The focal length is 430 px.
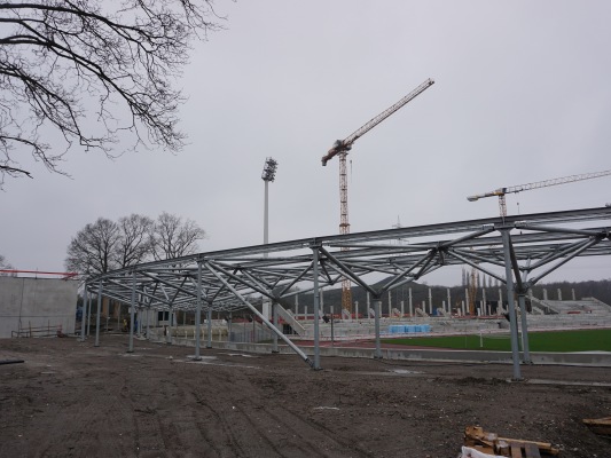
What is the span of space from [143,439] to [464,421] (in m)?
4.99

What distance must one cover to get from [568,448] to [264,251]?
12.3 metres

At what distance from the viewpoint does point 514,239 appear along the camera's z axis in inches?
571

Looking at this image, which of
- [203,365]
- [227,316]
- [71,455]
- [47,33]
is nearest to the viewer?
[71,455]

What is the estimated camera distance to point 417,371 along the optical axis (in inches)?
566

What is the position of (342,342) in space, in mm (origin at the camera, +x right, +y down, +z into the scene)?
(2784, 8599, 32239)

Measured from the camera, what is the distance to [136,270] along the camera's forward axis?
23104mm

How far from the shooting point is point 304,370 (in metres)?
14.8

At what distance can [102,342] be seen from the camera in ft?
106

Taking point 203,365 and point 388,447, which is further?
point 203,365

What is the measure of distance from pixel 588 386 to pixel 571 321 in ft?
147

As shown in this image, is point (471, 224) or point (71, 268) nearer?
point (471, 224)

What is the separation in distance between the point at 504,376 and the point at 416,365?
4137 mm

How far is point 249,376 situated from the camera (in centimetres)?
1321

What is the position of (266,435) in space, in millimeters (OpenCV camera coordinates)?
(-582, 3118, 6482)

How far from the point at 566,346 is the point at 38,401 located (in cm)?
2539

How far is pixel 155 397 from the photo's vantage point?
31.5ft

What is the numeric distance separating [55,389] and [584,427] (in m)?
11.2

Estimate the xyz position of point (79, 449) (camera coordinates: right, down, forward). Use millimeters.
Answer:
(-3059, 2996, 5919)

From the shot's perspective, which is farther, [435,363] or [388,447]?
[435,363]

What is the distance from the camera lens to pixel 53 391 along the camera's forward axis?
10.4m

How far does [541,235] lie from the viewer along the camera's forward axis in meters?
13.9

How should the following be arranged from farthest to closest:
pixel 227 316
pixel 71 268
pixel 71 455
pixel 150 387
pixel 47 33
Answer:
pixel 71 268
pixel 227 316
pixel 150 387
pixel 47 33
pixel 71 455
